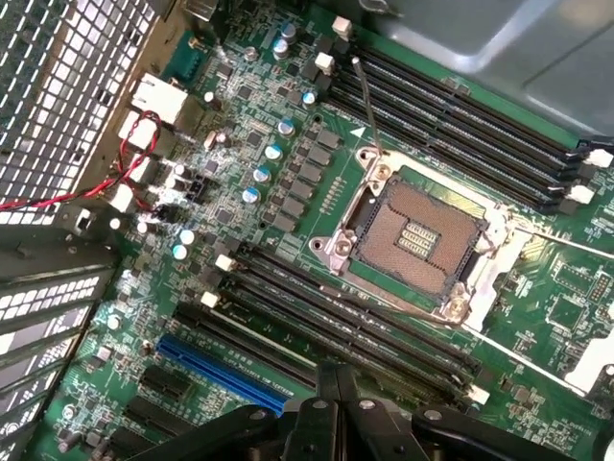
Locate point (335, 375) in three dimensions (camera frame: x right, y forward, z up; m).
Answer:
(0.010, 0.129, -0.048)

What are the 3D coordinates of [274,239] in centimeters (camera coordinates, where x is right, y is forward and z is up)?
(-1.8, 21.2, -0.3)

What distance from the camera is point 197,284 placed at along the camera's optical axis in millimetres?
214

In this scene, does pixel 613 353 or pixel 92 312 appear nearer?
pixel 613 353

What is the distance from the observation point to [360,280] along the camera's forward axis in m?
0.210

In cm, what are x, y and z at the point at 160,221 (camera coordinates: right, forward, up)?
(-7.8, 20.2, 0.7)

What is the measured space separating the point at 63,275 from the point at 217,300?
0.071 m

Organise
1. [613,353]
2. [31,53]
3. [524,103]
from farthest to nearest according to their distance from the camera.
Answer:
[524,103] → [613,353] → [31,53]

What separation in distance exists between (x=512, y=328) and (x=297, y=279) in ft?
0.403

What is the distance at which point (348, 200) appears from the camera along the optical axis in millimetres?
210

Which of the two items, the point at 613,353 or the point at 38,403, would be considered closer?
the point at 613,353

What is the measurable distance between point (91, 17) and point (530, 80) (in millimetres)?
197

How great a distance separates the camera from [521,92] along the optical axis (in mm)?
197

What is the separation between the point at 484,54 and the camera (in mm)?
186

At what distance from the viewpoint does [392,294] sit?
8.22 inches

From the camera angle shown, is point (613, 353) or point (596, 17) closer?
point (596, 17)

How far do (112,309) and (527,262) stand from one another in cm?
23.6

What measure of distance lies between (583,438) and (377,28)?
253 millimetres

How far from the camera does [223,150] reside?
0.697ft

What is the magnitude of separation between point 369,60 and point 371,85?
0.043 ft

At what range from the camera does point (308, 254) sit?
0.211 m

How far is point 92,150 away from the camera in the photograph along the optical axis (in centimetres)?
17.7

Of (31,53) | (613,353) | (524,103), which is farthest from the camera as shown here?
(524,103)
